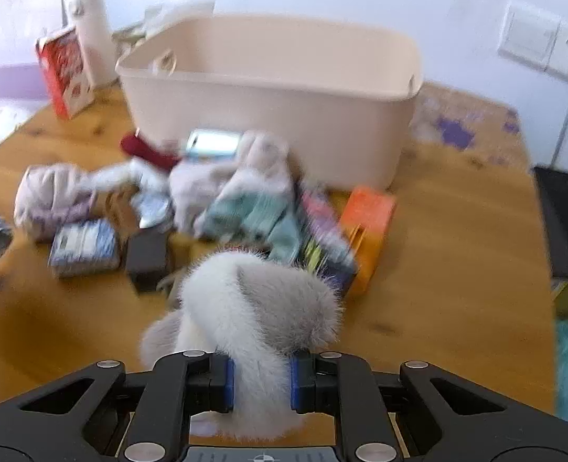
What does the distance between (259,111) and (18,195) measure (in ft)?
0.79

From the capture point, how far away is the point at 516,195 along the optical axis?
392 millimetres

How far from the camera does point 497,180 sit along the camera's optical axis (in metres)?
0.41

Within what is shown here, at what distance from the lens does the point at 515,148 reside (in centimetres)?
45.9

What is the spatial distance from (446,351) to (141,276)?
236 millimetres

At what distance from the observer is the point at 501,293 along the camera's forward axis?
0.30m

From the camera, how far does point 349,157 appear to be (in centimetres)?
33.4

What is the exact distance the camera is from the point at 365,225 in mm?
281

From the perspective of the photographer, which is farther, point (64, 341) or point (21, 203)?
point (21, 203)

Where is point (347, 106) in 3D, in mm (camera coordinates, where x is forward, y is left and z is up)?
(293, -50, 97)

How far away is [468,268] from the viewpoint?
321 millimetres

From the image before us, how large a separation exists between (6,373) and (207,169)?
9.27 inches

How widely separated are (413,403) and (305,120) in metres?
0.27

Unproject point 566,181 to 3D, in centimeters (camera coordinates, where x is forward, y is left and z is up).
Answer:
(51.1, -45.7, 8.5)

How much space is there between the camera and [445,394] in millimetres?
80

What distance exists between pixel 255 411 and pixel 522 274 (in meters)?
0.32

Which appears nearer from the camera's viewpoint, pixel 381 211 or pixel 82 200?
pixel 381 211

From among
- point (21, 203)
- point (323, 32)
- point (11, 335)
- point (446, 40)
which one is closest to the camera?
point (11, 335)

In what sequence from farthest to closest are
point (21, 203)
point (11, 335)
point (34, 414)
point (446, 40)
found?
1. point (446, 40)
2. point (21, 203)
3. point (11, 335)
4. point (34, 414)

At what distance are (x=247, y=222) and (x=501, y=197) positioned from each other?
0.29m

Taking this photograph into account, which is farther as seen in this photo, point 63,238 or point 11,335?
point 63,238

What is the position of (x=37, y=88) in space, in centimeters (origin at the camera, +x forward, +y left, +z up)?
(73.3, 55.9, 33.5)

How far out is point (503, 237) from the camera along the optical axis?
347 millimetres
